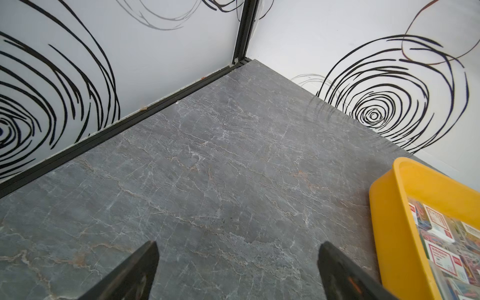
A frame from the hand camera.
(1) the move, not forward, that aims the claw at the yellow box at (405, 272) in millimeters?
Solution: 188 right, 110 down
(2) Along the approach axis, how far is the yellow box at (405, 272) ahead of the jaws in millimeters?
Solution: 48
